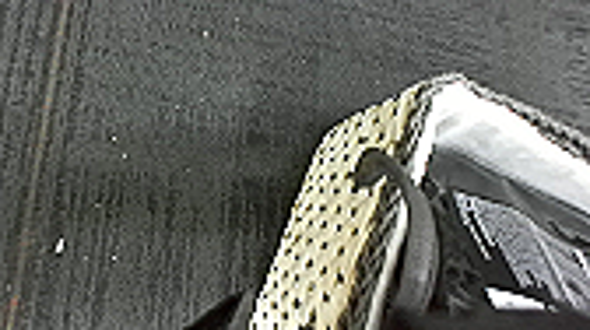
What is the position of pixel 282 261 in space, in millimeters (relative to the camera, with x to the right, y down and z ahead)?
(-8, 85, 305)

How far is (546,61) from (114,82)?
617mm

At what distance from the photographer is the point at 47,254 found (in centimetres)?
27.6

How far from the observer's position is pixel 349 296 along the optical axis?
0.615 feet

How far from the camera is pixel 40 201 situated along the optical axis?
0.279m

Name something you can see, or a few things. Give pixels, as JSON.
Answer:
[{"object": "dark loop handle", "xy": [416, 236]}]

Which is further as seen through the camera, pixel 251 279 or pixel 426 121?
pixel 251 279

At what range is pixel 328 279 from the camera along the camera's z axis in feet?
0.717

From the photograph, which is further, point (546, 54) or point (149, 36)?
point (546, 54)

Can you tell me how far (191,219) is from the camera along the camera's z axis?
1.034 feet

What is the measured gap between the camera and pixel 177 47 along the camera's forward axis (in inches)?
13.06

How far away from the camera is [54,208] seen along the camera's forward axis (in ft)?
0.924

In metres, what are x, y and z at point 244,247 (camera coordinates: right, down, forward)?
(-0.049, 0.077, 0.327)

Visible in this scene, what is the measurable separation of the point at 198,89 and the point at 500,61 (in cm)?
43.9

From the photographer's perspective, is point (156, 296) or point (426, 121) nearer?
point (426, 121)

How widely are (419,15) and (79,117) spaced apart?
0.433m

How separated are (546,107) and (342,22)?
1.157ft

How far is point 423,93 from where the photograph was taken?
8.19 inches
